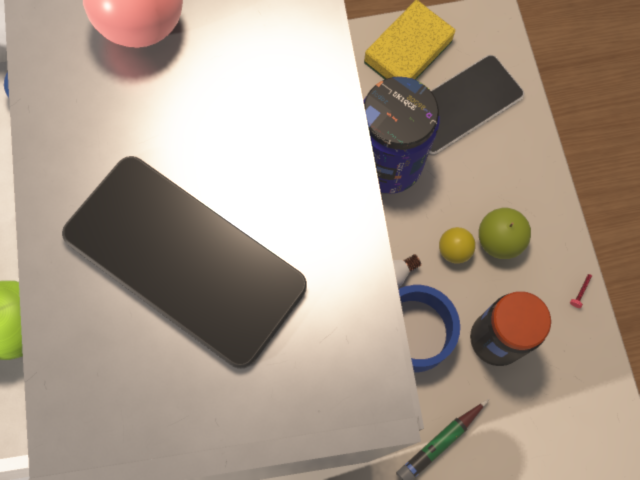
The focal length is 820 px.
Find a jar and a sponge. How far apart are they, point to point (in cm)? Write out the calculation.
Jar: pixel (510, 328), depth ≈ 84.0 cm
Sponge: pixel (409, 43), depth ≈ 103.4 cm
Difference across the image ≈ 34.8 cm
Depth difference = 103.4 − 84.0 = 19.4 cm
Straight-line distance = √(difference across the image² + depth difference²) = √(34.8² + 19.4²) = 39.8 cm
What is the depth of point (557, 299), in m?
0.972
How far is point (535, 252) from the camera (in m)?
0.989
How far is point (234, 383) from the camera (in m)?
0.517
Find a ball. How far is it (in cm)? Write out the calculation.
Pixel: (457, 245)
Edge pixels: (439, 245), (475, 245)
Size in pixels = 475 − 439 = 36 px
Physical size ≈ 4.1 cm
Depth = focal length × physical size / size in pixels = 820 × 4.1 / 36 = 93.4 cm
